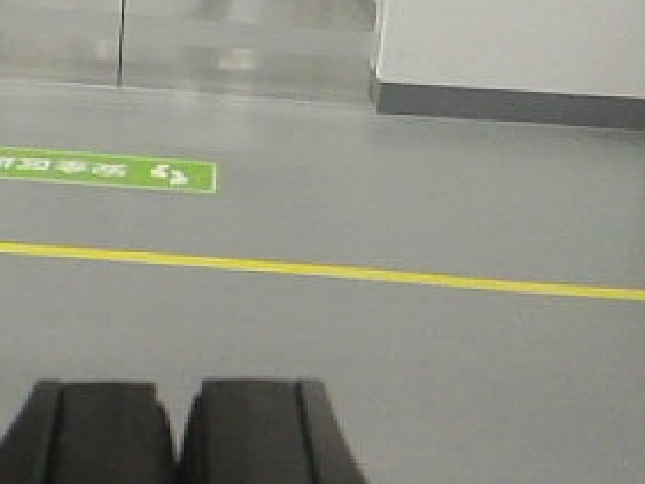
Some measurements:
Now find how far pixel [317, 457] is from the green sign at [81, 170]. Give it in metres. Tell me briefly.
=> roughly 3.10 metres
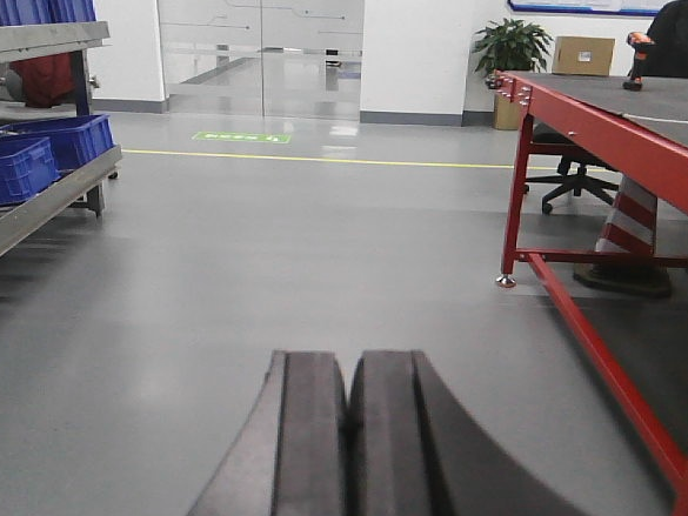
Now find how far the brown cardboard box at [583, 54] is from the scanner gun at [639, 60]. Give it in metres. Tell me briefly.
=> roughly 0.41 metres
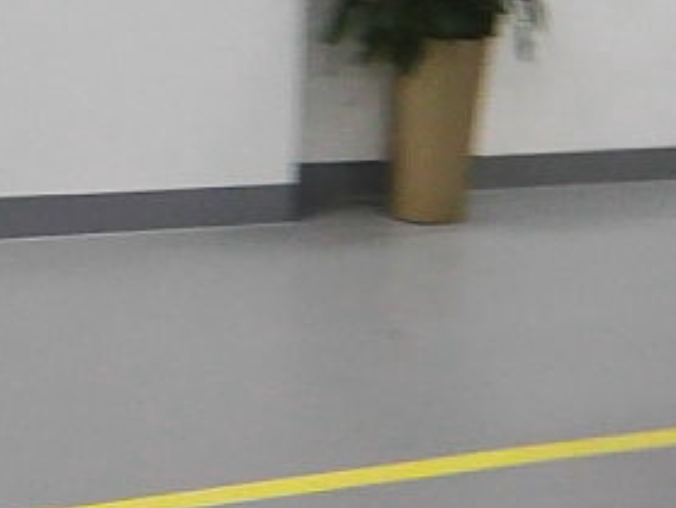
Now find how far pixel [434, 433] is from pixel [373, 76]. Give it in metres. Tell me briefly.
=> roughly 1.65 metres
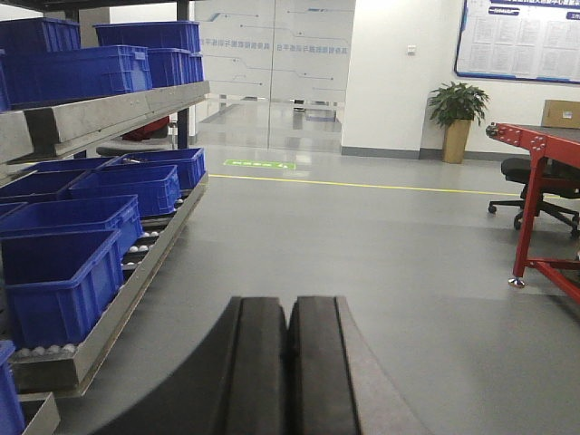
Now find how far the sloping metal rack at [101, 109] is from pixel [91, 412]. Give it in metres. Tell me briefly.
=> roughly 0.90 metres
